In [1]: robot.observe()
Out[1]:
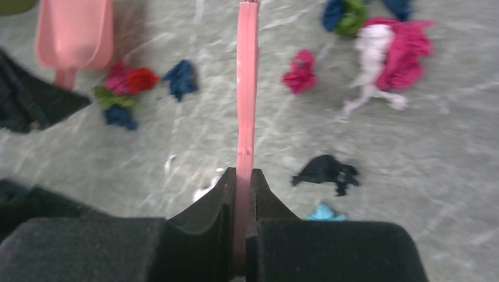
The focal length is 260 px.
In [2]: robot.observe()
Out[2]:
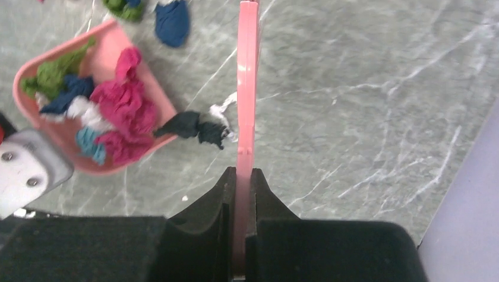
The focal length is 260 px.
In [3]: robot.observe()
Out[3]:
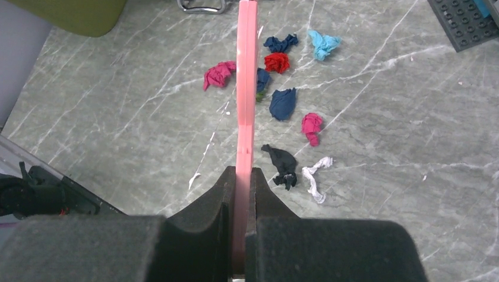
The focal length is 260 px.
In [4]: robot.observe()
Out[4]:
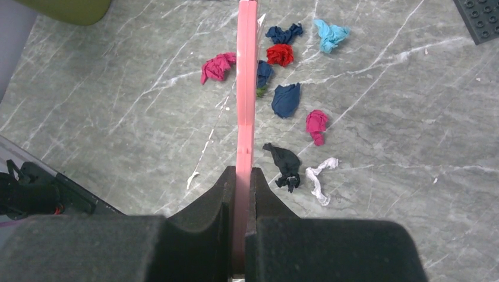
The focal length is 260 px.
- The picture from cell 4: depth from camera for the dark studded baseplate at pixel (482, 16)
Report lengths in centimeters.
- 34.9 cm.
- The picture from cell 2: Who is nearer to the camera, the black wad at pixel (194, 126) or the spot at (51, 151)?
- The spot at (51, 151).
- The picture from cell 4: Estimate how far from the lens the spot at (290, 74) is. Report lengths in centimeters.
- 41.9 cm.
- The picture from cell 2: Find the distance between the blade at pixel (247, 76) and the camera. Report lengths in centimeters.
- 13.8 cm.
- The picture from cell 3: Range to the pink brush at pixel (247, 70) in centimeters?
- 13.6 cm.
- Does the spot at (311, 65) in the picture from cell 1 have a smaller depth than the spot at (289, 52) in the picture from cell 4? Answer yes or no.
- Yes.
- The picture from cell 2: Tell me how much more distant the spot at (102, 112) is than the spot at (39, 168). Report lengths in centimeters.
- 11.1 cm.
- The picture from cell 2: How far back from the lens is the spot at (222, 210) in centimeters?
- 8.3 cm.
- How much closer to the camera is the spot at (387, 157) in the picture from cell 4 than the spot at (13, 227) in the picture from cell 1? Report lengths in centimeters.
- 5.9 cm.
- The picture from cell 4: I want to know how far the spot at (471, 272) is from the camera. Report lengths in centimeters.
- 33.3 cm.
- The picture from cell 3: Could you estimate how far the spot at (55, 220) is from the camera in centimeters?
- 3.5 cm.
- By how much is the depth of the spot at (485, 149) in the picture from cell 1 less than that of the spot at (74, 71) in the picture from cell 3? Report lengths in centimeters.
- 30.4 cm.
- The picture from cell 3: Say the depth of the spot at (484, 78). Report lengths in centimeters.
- 37.0 cm.
